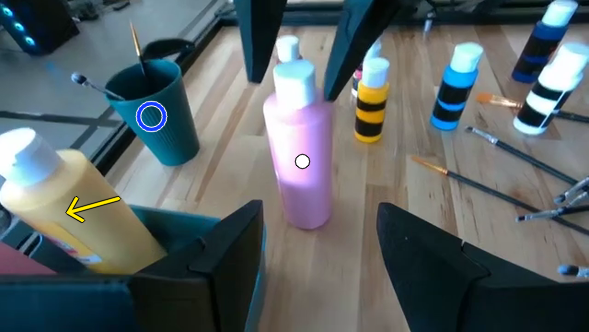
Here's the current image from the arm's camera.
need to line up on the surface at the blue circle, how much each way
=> 160 mm to the left and 1 mm up should do it.
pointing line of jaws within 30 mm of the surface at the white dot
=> yes
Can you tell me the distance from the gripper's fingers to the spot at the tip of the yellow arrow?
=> 163 mm from the fingertips.
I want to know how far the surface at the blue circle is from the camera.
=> About 305 mm.
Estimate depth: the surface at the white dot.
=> About 221 mm from the camera.
